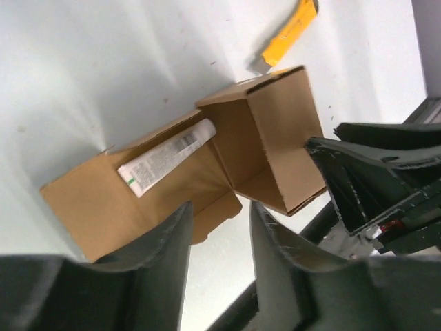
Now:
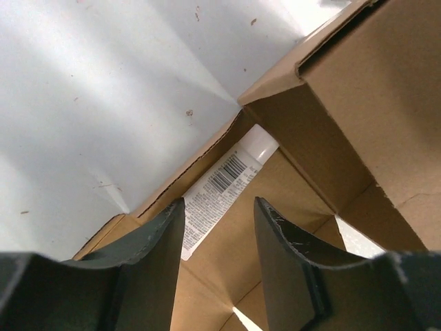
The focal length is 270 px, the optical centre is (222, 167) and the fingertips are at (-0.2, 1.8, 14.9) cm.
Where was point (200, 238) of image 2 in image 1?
[154, 182]
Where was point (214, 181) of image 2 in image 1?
[175, 144]
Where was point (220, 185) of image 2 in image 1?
[178, 147]
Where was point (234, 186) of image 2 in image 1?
[186, 150]
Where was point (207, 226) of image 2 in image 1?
[161, 174]
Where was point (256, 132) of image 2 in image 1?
[204, 123]
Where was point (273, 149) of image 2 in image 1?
[212, 135]
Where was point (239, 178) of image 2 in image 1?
[191, 145]
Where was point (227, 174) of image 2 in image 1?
[184, 142]
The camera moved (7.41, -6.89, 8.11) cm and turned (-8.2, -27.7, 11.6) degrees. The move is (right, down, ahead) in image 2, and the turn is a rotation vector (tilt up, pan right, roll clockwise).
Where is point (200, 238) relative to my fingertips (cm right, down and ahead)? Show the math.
Same point in image 1: (154, 182)
Lens distortion: small
With the camera's turn undone = (154, 182) rotated by (8.2, 27.7, -11.6) degrees = (287, 143)
Shift in y = 143 - 238 = -95 px
Pixels from centre = 143 - 167 = -24 px
Depth = (focal length * move down - pixels from centre * move ahead) / shift = (270 * (-6.89) - (-24) * 8.11) / (-95) = (-1860.3 - (-194.64)) / (-95) = -1665.66 / (-95) = 17.5 cm
Right of the camera = (x - centre x) * depth / focal length = (200 - 222) * 17.5 / 270 = -1.4 cm
Down from the camera = (y - centre y) * depth / focal length = (238 - 167) * 17.5 / 270 = 4.6 cm
Offset = (right, down, depth) - fingertips = (-1.4, 4.6, 17.5) - (-0.2, 1.8, 14.9) = (-1.2, 2.8, 2.6) cm
Between the fingers? no
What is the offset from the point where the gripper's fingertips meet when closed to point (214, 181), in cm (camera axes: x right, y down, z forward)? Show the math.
Same point in image 1: (175, 144)
Lens distortion: small
With the camera's turn undone = (175, 144) rotated by (8.2, 27.7, -11.6) degrees = (300, 99)
Shift in x = 300 - 214 = 86 px
Pixels from centre = 300 - 222 = 78 px
Depth = (focal length * move right - pixels from centre * move ahead) / shift = (270 * 7.41 - 78 * 8.11) / 86 = (2000.7 - 632.58) / 86 = 1368.12 / 86 = 15.9 cm
Right of the camera = (x - centre x) * depth / focal length = (214 - 222) * 15.9 / 270 = -0.5 cm
Down from the camera = (y - centre y) * depth / focal length = (181 - 167) * 15.9 / 270 = 0.8 cm
Offset = (right, down, depth) - fingertips = (-0.5, 0.8, 15.9) - (-0.2, 1.8, 14.9) = (-0.3, -1.0, 1.0) cm
Between the fingers? maybe
